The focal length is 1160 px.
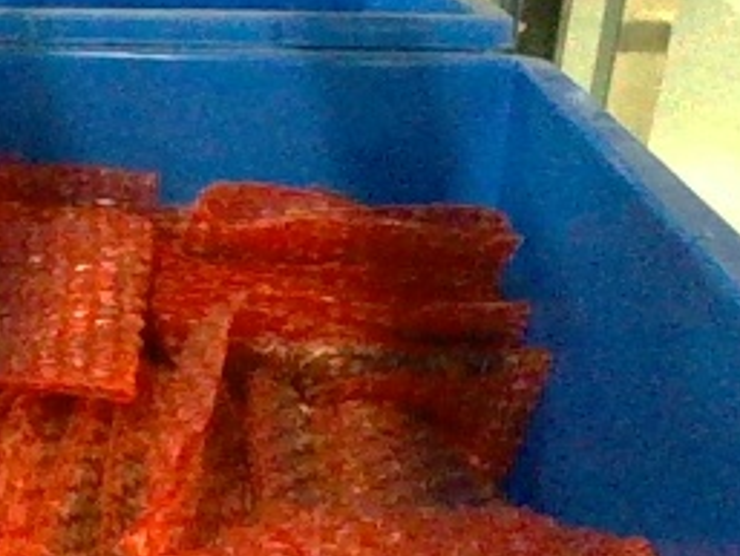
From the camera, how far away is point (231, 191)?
454 mm

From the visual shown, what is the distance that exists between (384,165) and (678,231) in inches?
9.45

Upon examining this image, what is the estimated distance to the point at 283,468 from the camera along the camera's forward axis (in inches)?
15.03

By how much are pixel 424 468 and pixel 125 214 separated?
0.164 m

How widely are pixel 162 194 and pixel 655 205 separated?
0.862ft

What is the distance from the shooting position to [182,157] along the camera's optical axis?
0.543 meters

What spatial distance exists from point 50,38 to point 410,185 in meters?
0.185

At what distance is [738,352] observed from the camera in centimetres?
28.8

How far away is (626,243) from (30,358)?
19.8cm

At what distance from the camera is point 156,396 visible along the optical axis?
399 mm

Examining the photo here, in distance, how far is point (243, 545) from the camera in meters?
0.294

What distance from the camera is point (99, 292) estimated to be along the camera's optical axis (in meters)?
0.421

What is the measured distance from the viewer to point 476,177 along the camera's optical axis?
561 mm

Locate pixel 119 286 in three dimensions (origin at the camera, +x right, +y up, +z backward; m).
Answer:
(-0.094, -0.003, -0.425)

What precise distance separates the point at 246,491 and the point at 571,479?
0.117 meters

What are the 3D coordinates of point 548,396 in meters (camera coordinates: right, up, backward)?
(0.065, -0.045, -0.448)

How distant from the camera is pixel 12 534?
316mm

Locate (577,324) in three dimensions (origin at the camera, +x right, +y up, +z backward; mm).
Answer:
(71, -16, -419)
